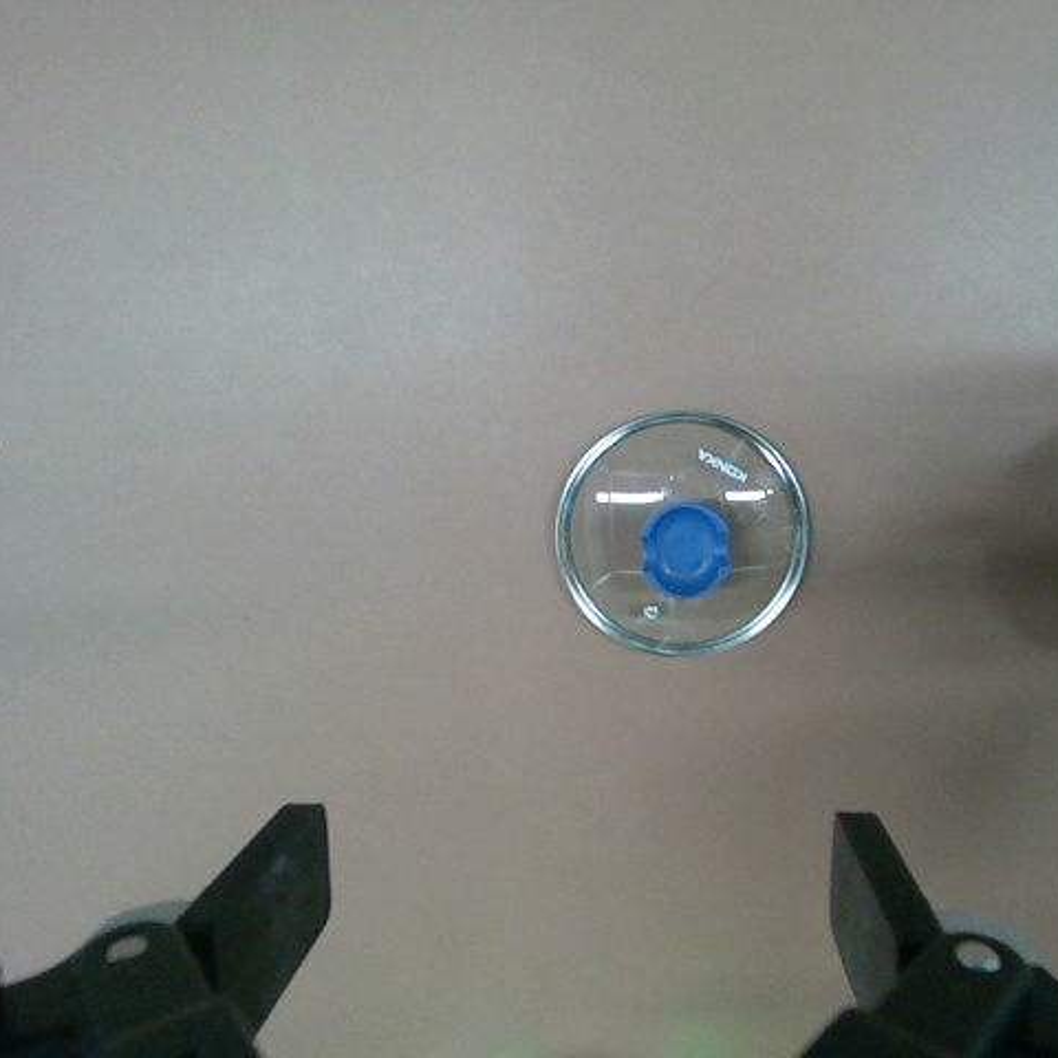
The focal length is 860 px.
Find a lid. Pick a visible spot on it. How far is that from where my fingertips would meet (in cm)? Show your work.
Where the fingertips would meet: at (581, 861), depth ≈ 16.4 cm
Lid: at (684, 516), depth ≈ 53.3 cm
Ahead = object depth − fingertip depth = 53.3 − 16.4 = 36.9 cm
Right of the fingertips ≈ 4.1 cm
Down from the fingertips ≈ -7.6 cm
Distance = √(ahead² + right² + down²) = √(36.9² + 4.1² + (-7.6)²) = 37.9 cm
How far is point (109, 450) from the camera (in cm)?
58.5
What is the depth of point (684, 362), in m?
0.57
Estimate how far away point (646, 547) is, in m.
0.54
